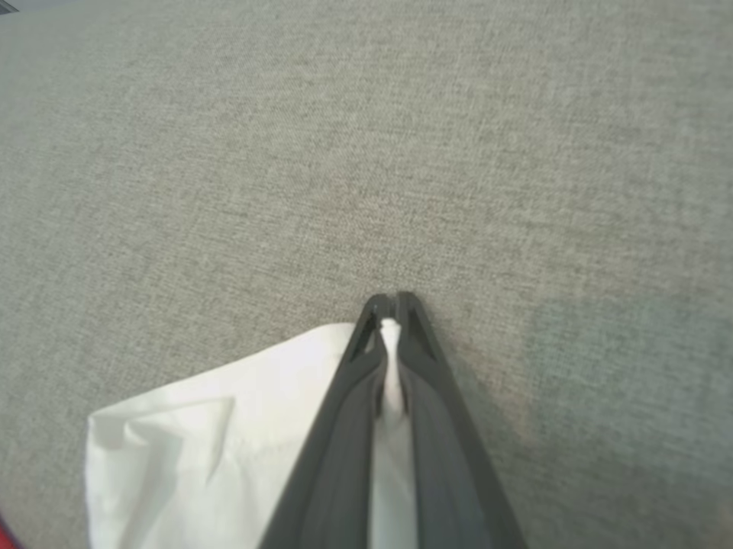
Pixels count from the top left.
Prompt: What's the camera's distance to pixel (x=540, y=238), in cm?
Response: approximately 9.1 centimeters

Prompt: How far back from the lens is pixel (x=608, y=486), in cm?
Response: approximately 7.2 centimeters

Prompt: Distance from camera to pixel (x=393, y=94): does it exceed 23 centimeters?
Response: no

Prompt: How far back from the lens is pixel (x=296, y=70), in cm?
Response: approximately 13.9 centimeters

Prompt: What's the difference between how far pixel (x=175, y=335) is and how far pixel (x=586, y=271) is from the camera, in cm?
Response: approximately 3.4 centimeters

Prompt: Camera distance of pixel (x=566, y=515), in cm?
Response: approximately 7.3 centimeters

